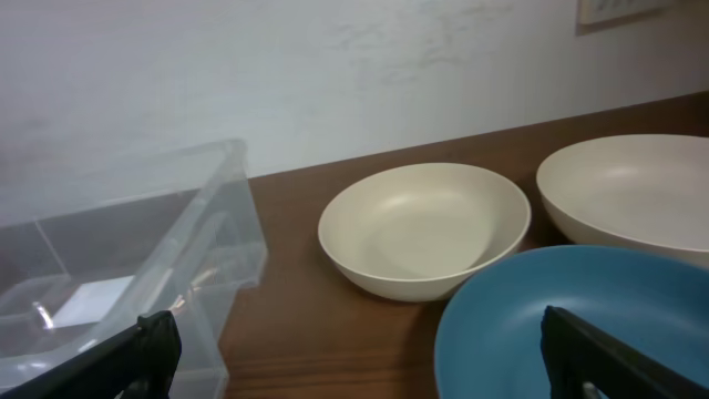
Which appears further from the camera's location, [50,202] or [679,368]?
[50,202]

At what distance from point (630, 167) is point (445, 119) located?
27.0 centimetres

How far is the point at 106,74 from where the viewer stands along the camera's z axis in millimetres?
562

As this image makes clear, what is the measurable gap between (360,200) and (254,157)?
0.280m

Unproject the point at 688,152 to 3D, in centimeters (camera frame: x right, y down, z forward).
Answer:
(35.1, -4.8, 37.1)

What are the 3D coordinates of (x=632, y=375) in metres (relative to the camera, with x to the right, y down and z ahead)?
(0.049, 0.031, 0.062)

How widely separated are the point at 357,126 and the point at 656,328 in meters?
0.462

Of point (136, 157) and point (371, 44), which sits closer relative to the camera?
point (371, 44)

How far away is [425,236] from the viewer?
1.289 ft

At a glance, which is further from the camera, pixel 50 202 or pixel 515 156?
pixel 515 156

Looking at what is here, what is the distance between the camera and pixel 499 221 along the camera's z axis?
0.366m

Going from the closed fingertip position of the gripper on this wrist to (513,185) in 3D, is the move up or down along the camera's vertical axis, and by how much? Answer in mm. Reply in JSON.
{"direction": "up", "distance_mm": 47}

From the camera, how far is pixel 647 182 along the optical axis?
0.388 meters

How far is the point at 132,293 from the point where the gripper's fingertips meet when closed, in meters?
0.158

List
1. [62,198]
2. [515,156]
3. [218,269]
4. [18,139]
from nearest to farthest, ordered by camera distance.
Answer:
1. [218,269]
2. [62,198]
3. [515,156]
4. [18,139]

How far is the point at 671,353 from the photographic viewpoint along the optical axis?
23.1 cm

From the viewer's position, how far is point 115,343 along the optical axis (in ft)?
0.251

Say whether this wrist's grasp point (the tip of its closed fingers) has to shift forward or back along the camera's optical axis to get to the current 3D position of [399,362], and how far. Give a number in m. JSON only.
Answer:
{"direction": "forward", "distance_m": 0.175}

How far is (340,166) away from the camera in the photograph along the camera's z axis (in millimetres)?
609

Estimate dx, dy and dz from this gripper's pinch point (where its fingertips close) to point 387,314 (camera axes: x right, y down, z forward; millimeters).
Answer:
(31, 66, 216)

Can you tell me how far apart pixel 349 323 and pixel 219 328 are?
0.385 feet

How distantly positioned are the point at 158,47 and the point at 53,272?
0.349 meters

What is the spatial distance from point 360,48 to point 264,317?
40.9cm

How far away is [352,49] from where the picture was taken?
0.545m

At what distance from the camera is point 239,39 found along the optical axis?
53.7cm

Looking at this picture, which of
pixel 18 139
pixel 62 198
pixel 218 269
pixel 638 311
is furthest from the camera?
pixel 18 139

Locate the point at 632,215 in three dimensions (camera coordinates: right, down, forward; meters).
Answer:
(0.282, 0.018, 0.357)
